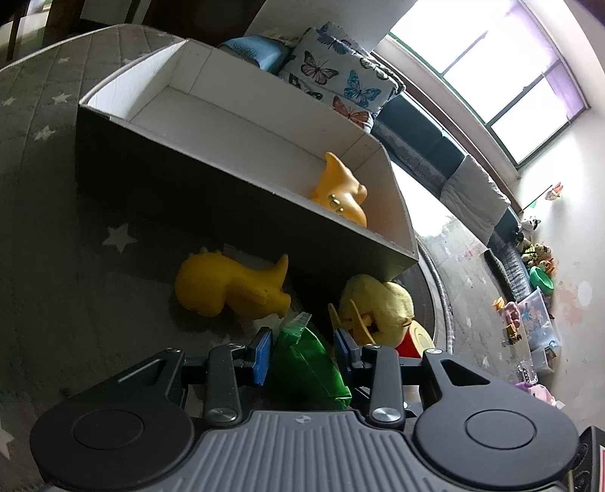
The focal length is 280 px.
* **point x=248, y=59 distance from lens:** 89.6 cm
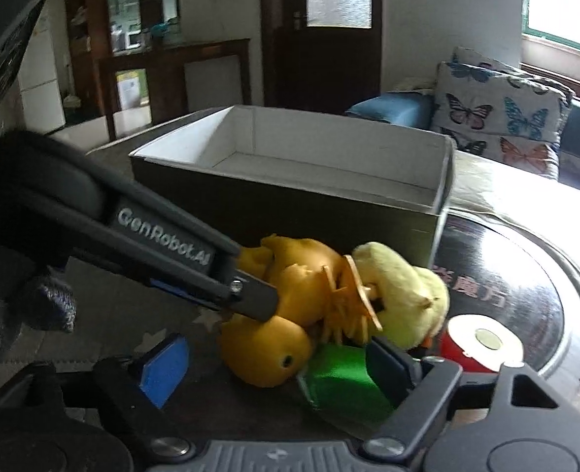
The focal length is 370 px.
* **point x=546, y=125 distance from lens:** 120.3 cm
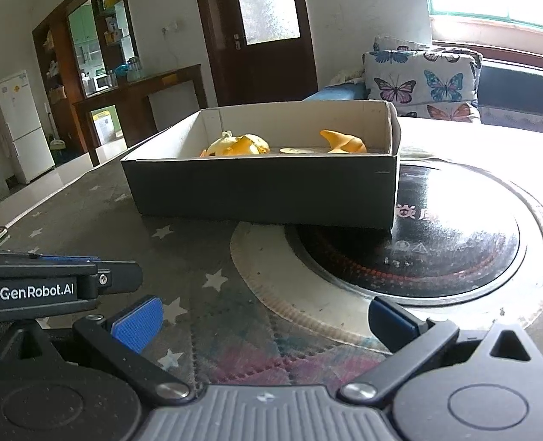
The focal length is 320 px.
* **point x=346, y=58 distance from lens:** 180.0 cm
